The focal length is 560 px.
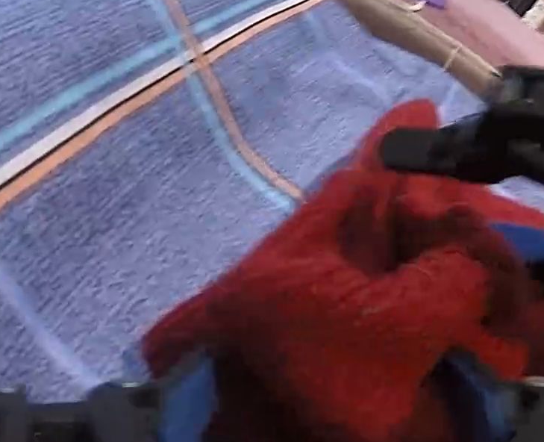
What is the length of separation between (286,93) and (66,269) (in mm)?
195

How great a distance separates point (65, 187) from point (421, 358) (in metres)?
0.128

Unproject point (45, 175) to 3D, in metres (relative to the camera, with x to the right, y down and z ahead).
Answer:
(-0.076, -0.015, 0.177)

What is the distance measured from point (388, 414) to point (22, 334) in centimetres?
10.4

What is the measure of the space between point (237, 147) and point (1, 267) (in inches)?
5.88

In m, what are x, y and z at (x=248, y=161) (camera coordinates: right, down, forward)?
(-0.012, -0.030, 0.281)

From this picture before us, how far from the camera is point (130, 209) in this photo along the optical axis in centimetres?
20.7

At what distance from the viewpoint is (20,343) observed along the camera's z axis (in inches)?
5.82

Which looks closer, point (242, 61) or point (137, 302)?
point (137, 302)

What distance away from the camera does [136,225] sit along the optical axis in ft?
0.681

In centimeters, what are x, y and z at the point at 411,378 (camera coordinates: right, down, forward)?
(3.2, 3.6, 12.3)

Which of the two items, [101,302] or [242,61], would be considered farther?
[242,61]

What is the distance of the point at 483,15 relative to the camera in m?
0.939

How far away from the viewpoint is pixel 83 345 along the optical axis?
0.541ft

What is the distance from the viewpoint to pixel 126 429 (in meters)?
0.083

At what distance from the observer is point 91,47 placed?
0.690 ft

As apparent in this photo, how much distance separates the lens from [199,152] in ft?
0.829

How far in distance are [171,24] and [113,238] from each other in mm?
117

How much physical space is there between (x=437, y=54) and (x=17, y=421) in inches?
33.22

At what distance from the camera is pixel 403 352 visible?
0.406ft
